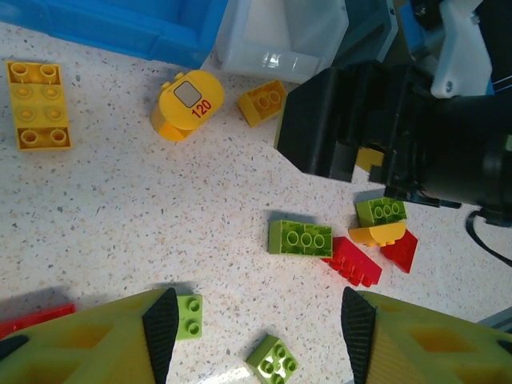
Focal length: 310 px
If I drag the flat eight-stud yellow brick located at [37, 106] straight away from the small lime brick located at [190, 315], which way does it move in the image, left or right?
Answer: Left.
Which of left or right would make the claim 'the small lime brick located at [190, 315] isn't on the gripper's ___' the truth, judging by the camera view?
Answer: Right.
Shove the red stepped brick located at [354, 262] away from the flat eight-stud yellow brick located at [37, 106]: does it go right or left in this picture?
Answer: Right.
If a background remover erased everything farther away than the nearer of the red stepped brick located at [354, 262] and the flat eight-stud yellow brick located at [37, 106], would the red stepped brick located at [354, 262] survive?
Answer: No.
